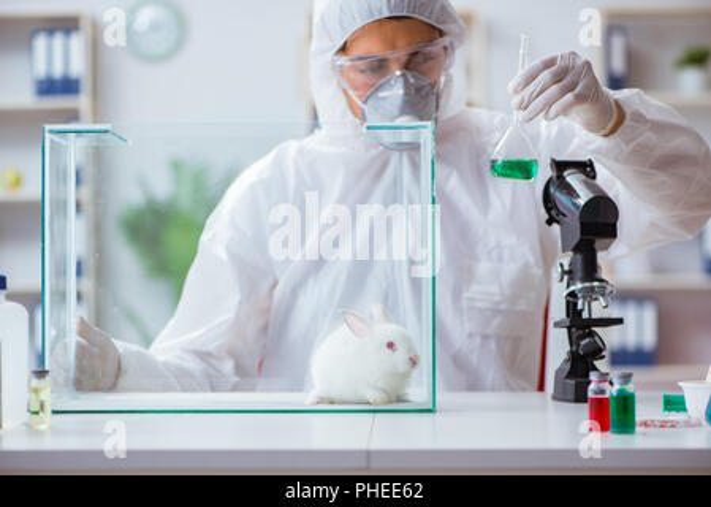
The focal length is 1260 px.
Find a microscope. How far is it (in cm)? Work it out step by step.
Pixel: (581, 270)
Edge pixels: (578, 162), (581, 400)
Size in the image = √((581 - 578)² + (400 - 162)²) = 238 px
Actual size ≈ 29.5 cm
Distance from the camera = focal length × actual size / size in the image = 1260 × 29.5 / 238 = 156.2 cm
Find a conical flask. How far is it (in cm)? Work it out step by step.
Pixel: (515, 140)
Edge pixels: (512, 178), (524, 34)
Size in the image = √((524 - 512)² + (178 - 34)²) = 144 px
Actual size ≈ 18.9 cm
Distance from the camera = focal length × actual size / size in the image = 1260 × 18.9 / 144 = 165.4 cm
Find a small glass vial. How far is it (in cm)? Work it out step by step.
Pixel: (599, 401)
Edge pixels: (599, 371), (599, 430)
Size in the image = 430 - 371 = 59 px
Actual size ≈ 6.5 cm
Distance from the camera = focal length × actual size / size in the image = 1260 × 6.5 / 59 = 138.8 cm
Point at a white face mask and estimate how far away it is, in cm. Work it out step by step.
Pixel: (401, 100)
Edge pixels: (361, 105), (437, 94)
Size in the image = √((437 - 361)² + (105 - 94)²) = 77 px
Actual size ≈ 11.4 cm
Distance from the camera = focal length × actual size / size in the image = 1260 × 11.4 / 77 = 186.5 cm
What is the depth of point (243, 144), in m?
1.65
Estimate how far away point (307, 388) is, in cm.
155.8
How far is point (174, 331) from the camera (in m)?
1.65
